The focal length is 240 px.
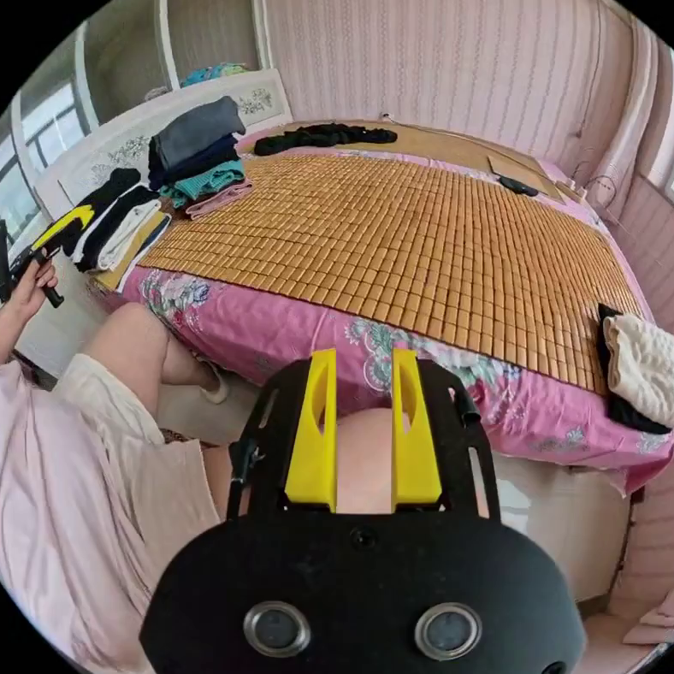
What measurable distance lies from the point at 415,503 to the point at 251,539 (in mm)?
43

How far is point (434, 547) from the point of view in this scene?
37 millimetres

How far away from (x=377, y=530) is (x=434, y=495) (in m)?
0.021

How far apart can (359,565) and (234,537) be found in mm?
30

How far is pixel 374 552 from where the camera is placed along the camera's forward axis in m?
0.038

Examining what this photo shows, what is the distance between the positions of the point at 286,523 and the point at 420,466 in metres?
0.041

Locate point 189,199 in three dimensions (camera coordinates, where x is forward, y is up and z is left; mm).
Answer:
(615, 434, 472)

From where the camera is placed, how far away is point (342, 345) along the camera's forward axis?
0.390 m

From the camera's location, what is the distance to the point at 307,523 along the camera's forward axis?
0.045m

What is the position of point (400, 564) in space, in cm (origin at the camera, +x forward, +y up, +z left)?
(3.5, -4.7, -1.2)

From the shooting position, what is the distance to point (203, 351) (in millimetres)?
550

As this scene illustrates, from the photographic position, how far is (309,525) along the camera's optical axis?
45 millimetres

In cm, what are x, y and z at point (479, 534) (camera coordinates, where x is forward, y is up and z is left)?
(3.7, -4.5, -3.2)

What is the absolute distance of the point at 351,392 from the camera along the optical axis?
39.2 centimetres

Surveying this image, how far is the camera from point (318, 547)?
0.132 ft

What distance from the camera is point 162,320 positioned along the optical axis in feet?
1.764
